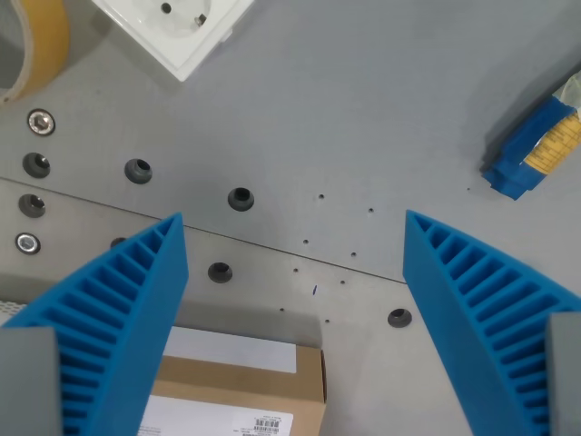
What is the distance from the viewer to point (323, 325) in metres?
0.423

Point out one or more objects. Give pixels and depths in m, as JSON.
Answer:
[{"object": "tape roll", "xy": [36, 41], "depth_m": 0.289}, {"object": "white socket", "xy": [177, 25], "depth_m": 0.287}, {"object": "blue bag", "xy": [535, 148], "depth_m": 0.327}, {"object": "cardboard box", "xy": [239, 392], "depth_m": 0.368}]

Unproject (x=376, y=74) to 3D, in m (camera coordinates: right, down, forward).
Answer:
(0.051, -0.092, 0.340)

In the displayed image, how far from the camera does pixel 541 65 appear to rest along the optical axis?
1.108 ft

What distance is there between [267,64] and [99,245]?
0.176 metres

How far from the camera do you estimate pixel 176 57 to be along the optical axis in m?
0.287

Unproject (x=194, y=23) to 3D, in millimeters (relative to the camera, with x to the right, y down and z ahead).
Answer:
(-51, -104, 287)

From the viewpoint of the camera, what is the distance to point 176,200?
37.7 centimetres

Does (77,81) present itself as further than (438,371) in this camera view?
No

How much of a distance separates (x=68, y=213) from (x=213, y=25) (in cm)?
17.9

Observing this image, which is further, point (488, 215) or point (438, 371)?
point (438, 371)

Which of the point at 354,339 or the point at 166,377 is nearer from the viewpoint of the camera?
the point at 166,377

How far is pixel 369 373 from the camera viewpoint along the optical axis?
44.4 cm

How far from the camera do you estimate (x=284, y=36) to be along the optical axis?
33.0 cm

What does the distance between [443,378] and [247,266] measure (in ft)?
0.614

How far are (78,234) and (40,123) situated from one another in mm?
80

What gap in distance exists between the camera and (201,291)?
40.9 centimetres

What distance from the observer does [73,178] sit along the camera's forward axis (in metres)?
0.370
